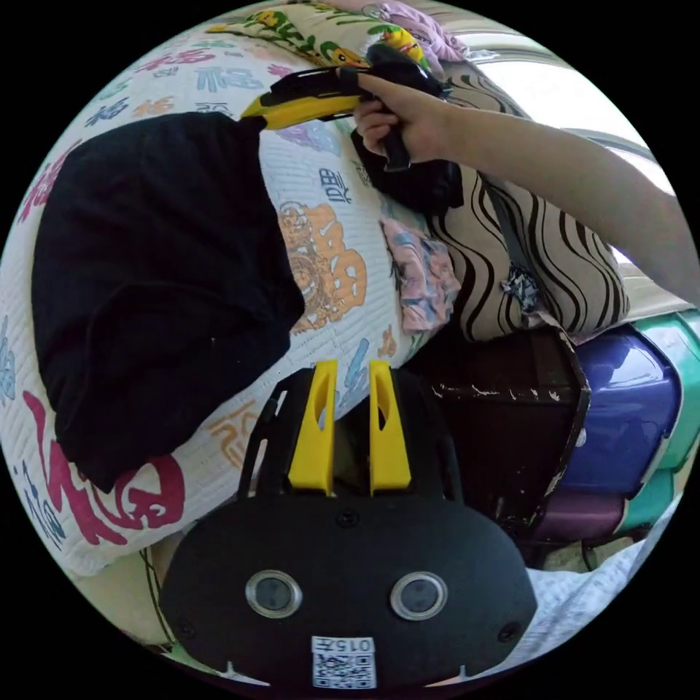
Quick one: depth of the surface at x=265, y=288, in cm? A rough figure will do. 22 centimeters.
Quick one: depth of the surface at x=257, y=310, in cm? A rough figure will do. 21 centimeters.
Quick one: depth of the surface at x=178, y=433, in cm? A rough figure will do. 15 centimeters.
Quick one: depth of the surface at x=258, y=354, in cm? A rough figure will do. 21 centimeters.
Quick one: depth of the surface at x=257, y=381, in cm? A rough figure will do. 22 centimeters.
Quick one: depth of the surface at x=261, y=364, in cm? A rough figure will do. 22 centimeters.
